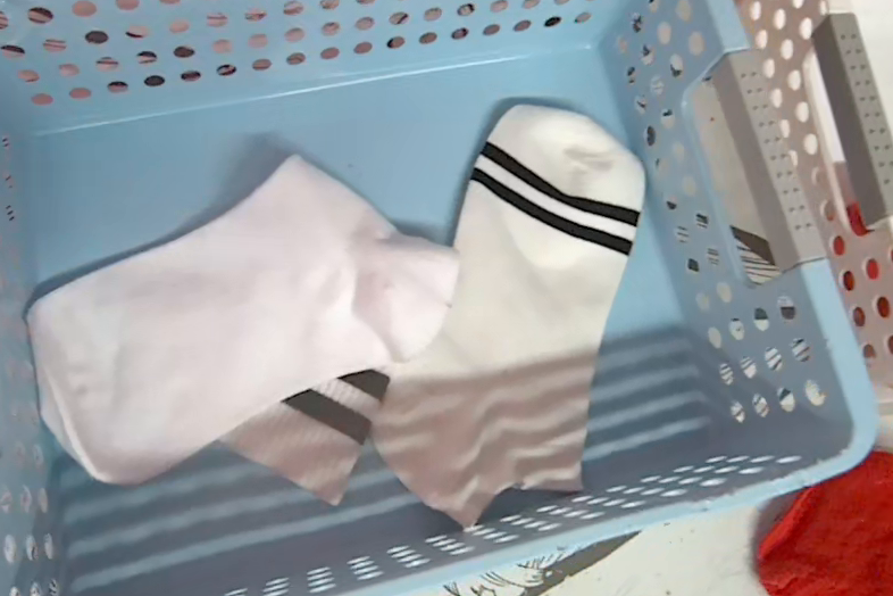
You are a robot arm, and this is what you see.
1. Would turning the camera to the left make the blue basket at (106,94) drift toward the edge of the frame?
no
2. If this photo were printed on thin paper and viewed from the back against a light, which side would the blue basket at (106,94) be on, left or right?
right
